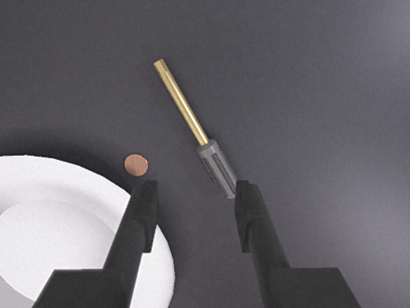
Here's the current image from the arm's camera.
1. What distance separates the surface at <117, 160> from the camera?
10.9 inches.
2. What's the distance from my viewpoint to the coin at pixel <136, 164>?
It's 10.9 inches away.
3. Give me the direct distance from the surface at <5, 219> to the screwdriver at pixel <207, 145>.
8.9 inches
